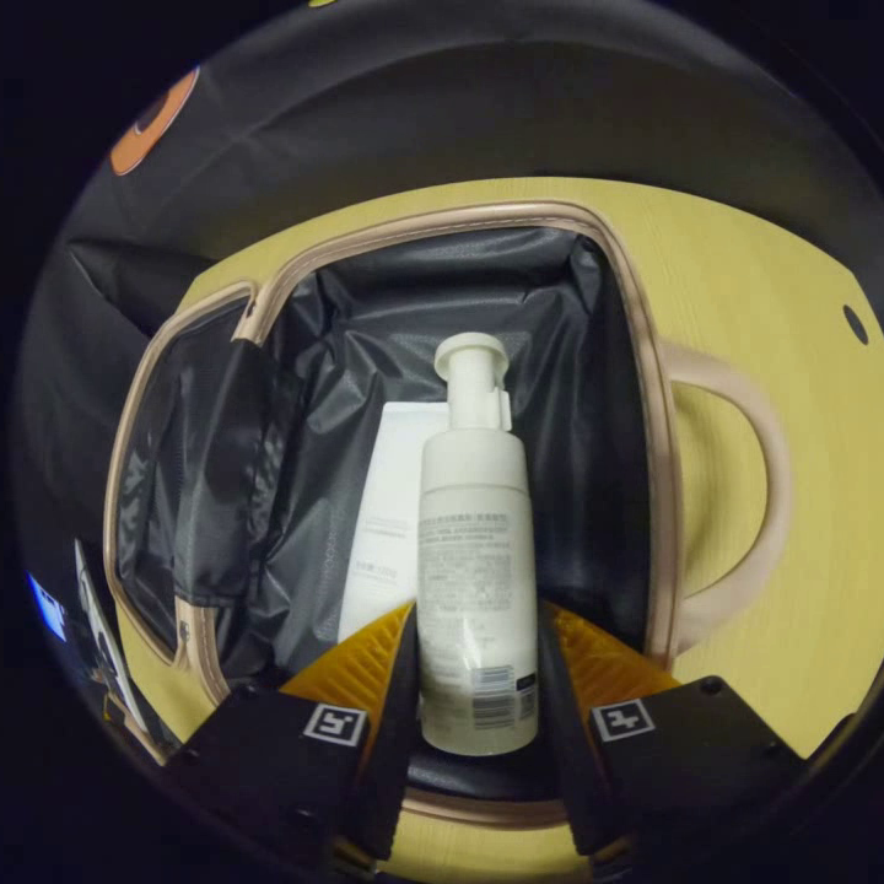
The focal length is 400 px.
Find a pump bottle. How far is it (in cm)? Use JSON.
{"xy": [475, 553], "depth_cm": 12.7}
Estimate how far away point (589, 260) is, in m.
0.222
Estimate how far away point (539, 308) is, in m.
0.257
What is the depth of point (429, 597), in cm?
12.8
